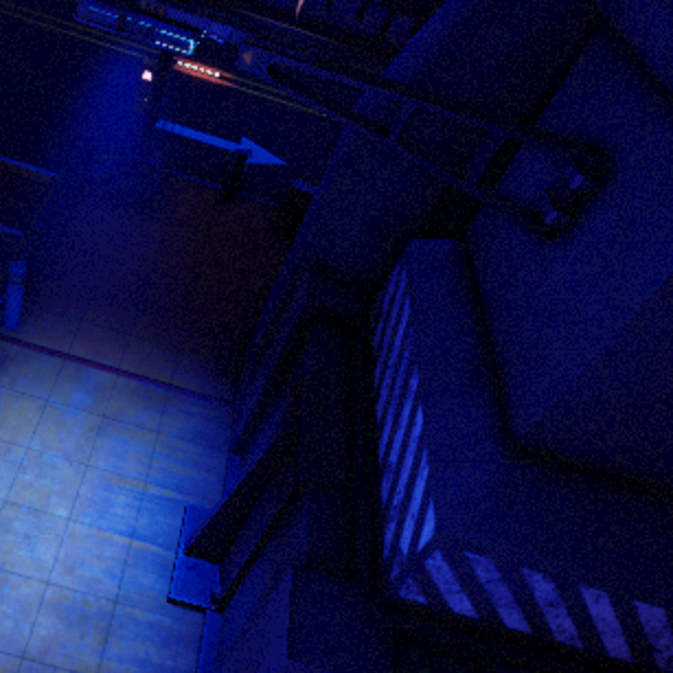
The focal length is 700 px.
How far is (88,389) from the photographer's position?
28.3ft

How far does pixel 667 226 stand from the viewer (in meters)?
3.76

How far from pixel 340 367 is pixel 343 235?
4.45 ft

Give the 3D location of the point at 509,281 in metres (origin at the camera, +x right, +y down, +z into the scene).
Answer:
(1.15, -0.41, 5.15)

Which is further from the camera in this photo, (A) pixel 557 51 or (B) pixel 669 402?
(A) pixel 557 51

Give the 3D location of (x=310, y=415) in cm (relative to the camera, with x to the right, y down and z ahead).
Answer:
(-27, 65, 622)

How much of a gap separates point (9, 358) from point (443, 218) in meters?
5.53

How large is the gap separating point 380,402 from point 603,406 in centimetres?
217

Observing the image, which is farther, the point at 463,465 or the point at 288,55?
the point at 463,465

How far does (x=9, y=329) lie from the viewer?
28.5 ft

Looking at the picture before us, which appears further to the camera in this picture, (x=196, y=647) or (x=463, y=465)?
(x=196, y=647)

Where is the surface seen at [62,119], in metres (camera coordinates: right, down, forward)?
(-5.36, -4.25, 12.66)

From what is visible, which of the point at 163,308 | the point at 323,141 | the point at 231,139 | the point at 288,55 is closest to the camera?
the point at 288,55

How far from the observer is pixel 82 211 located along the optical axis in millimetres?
10800

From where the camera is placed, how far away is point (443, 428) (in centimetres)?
501

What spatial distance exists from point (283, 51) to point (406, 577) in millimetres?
3408

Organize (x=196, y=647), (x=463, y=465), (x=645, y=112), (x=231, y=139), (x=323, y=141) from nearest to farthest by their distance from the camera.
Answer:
(x=645, y=112), (x=463, y=465), (x=196, y=647), (x=231, y=139), (x=323, y=141)

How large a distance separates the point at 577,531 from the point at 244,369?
547 centimetres

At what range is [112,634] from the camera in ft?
22.7

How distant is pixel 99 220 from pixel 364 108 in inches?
222

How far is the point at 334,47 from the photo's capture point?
2012 centimetres

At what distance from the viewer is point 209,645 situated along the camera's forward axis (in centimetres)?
719

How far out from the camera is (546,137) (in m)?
4.36
